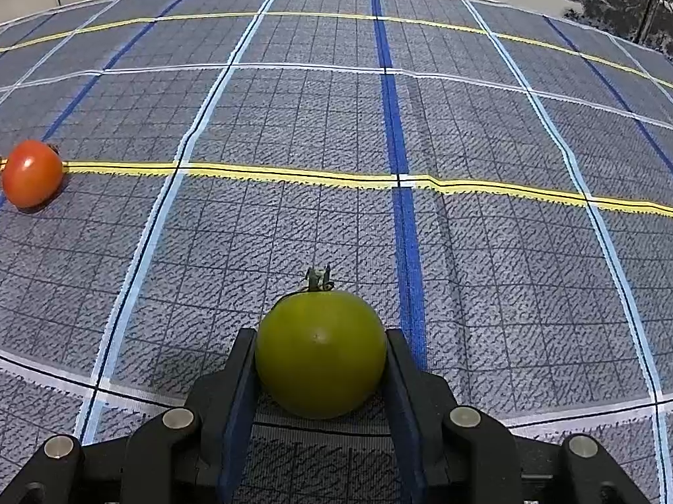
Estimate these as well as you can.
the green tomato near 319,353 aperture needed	1.4 inches
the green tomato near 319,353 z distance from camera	3.8 inches
